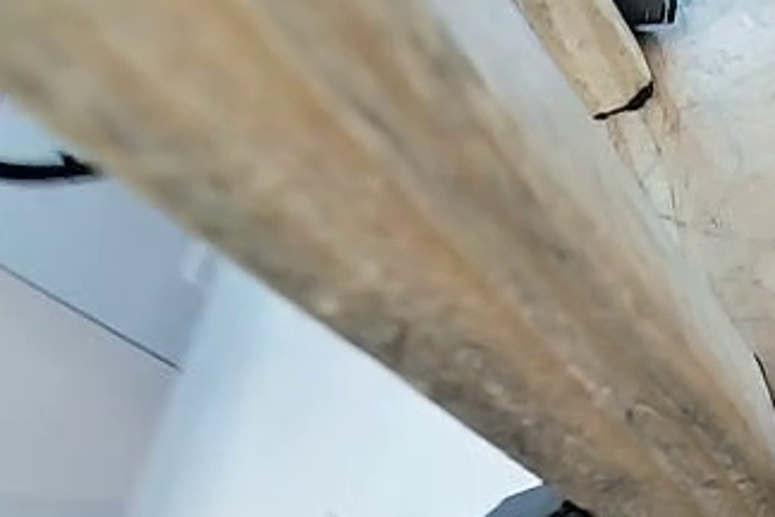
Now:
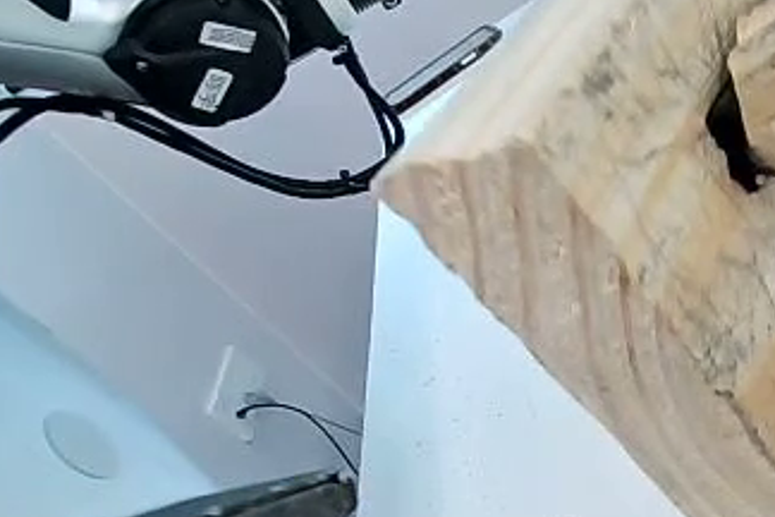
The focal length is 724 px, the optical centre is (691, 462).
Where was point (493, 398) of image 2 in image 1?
hidden
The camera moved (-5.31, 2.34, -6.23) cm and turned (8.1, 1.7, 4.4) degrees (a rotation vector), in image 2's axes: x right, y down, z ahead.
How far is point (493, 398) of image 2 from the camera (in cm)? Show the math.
Match in image 1: hidden, so can't triangulate
Estimated depth ~ 33.7 cm
